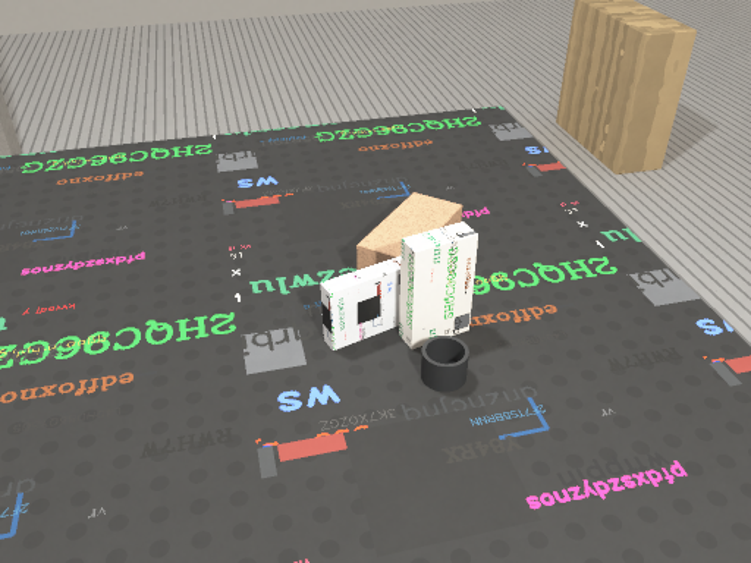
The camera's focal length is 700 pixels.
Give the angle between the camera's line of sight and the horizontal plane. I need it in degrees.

36

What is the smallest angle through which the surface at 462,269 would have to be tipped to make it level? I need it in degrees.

90

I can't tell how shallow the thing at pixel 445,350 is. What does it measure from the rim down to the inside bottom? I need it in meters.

0.021

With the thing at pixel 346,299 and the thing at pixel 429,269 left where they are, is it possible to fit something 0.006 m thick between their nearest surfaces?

yes

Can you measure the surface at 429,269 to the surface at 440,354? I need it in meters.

0.070

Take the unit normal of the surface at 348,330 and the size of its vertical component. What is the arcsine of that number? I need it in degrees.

0

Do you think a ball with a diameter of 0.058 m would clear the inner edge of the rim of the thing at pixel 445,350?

no

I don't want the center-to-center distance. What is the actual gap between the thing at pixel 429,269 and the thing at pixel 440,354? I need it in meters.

0.019

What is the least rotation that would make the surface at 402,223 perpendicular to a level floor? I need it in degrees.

90

